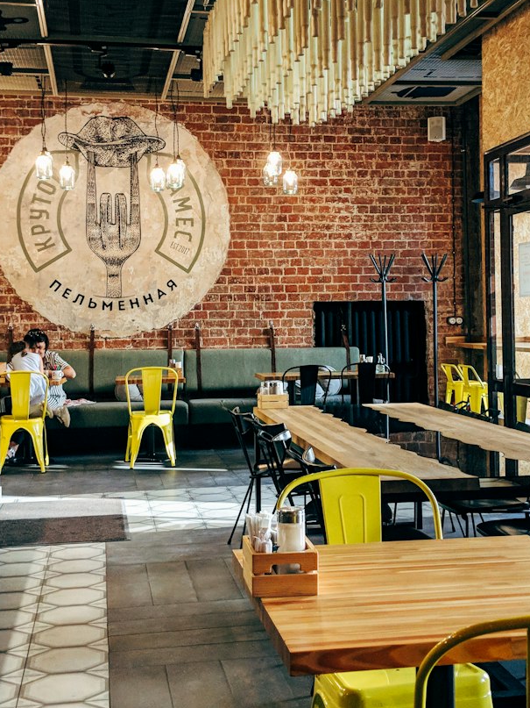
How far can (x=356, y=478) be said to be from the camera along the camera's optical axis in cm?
335

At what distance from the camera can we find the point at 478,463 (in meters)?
4.02

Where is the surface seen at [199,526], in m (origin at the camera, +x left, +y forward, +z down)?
(0.45, 6.80, 1.18)

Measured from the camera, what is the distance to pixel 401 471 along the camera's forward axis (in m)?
3.53

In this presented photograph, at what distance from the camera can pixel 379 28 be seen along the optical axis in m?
4.98

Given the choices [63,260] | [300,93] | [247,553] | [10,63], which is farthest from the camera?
[63,260]

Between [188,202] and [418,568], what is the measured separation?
9.31 meters

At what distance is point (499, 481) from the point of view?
3684mm

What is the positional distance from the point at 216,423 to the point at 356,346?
2205 mm

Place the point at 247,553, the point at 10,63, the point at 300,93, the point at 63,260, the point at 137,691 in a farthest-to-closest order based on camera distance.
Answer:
the point at 63,260 → the point at 10,63 → the point at 300,93 → the point at 137,691 → the point at 247,553

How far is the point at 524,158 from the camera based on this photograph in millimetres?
7938

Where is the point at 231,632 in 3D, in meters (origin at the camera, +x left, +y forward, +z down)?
(0.15, 4.59, 1.28)

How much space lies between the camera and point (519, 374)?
8.23 metres

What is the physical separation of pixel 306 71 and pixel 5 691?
3600 millimetres

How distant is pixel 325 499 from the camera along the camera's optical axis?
3.30 metres

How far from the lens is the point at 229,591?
5232mm

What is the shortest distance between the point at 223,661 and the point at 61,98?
8.47 meters

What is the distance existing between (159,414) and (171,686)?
5.56 m

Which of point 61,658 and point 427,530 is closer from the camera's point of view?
point 61,658

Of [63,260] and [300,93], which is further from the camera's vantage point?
[63,260]

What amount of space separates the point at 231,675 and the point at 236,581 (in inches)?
51.7

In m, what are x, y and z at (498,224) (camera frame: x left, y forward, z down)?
(-2.11, 8.68, -1.17)

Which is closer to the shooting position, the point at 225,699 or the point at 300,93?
the point at 225,699
